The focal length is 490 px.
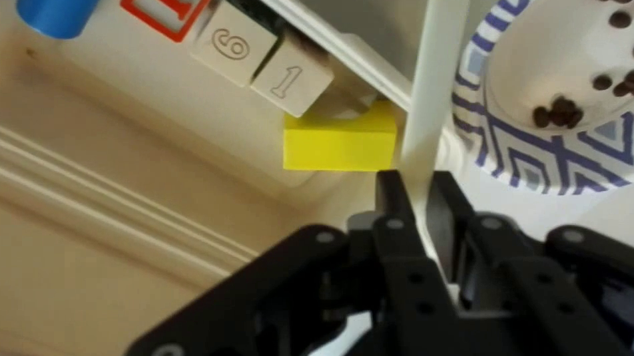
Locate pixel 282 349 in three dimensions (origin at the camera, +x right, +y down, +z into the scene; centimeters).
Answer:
(-0.7, 3.6, 10.6)

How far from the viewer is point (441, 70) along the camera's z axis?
14.4 cm

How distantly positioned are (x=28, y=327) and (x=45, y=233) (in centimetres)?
6.5

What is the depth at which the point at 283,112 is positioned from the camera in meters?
0.290

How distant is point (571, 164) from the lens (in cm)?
28.0

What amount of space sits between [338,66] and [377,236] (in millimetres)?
157

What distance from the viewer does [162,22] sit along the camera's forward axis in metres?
0.217

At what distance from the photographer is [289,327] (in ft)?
0.359

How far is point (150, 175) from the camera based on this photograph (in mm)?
292

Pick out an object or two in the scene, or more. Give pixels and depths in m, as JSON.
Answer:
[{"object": "white spoon", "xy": [436, 49], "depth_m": 0.142}, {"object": "patterned blue-and-white bowl", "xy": [513, 160], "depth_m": 0.273}]

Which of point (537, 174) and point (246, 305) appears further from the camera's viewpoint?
point (537, 174)

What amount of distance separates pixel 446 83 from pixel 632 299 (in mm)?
74

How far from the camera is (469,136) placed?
256mm

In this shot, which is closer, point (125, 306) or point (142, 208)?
point (142, 208)

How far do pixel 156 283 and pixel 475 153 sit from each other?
225 millimetres

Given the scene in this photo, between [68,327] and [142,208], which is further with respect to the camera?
[68,327]

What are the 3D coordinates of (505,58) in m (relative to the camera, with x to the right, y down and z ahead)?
(0.103, -0.066, 0.263)

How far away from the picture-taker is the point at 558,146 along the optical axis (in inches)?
11.17
